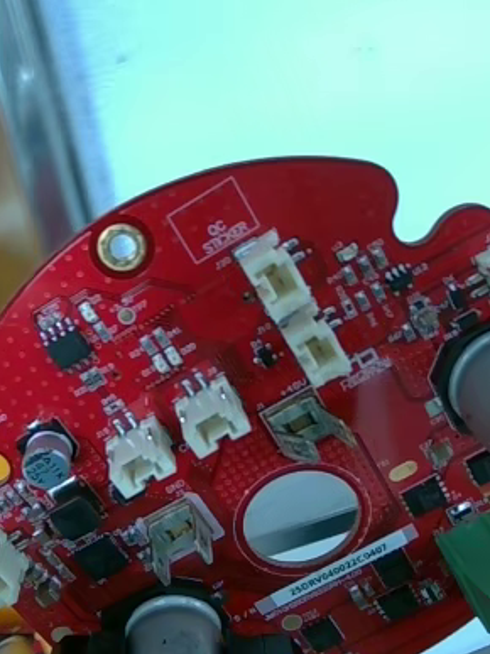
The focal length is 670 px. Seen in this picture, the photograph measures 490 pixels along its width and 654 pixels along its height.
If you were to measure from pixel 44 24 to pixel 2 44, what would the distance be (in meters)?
0.022

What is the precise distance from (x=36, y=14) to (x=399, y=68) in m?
0.121

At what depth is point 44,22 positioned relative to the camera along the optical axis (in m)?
0.194

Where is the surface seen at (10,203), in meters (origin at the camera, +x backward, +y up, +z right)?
(-0.211, 0.040, -0.076)

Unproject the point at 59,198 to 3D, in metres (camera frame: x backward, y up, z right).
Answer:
(-0.190, 0.037, -0.054)

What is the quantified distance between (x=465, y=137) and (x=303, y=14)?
75 millimetres

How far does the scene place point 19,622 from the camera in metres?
0.256

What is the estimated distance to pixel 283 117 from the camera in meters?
0.226

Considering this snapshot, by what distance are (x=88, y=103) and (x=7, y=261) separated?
0.189 feet

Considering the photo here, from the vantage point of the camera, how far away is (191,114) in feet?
0.708

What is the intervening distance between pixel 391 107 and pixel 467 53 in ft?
0.105

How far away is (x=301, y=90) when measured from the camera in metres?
0.225

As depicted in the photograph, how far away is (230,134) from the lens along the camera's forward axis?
8.74 inches

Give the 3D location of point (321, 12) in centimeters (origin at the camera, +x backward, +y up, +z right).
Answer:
(-21.9, 10.1, 2.4)

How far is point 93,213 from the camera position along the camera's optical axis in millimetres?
218

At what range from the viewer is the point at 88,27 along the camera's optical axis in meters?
0.198

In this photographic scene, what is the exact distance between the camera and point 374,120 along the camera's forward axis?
0.773 ft
